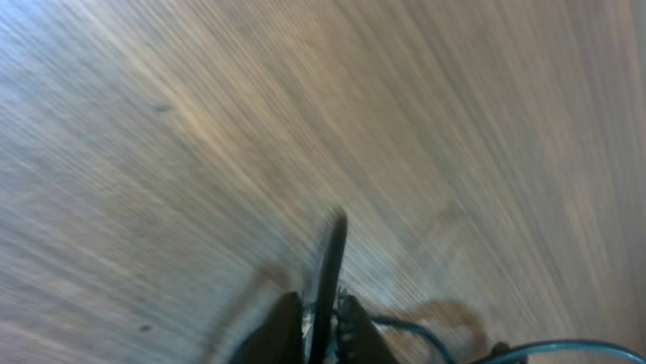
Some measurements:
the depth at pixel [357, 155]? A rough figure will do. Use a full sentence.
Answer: Pixel [357, 155] sits 20 cm from the camera.
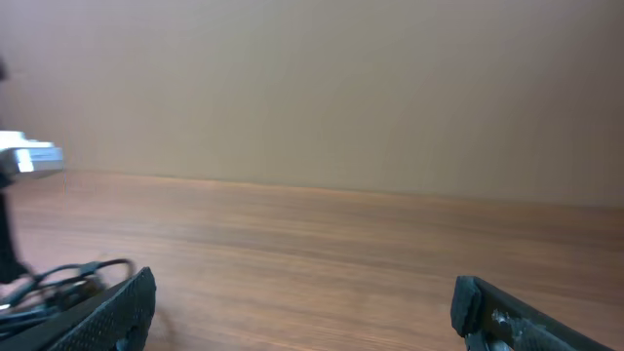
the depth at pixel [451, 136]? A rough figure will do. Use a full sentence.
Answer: Pixel [451, 136] sits 56 cm from the camera.
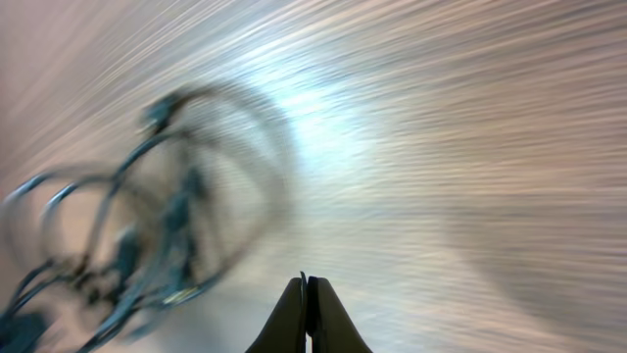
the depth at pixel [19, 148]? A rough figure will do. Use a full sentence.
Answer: Pixel [19, 148] sits 39 cm from the camera.
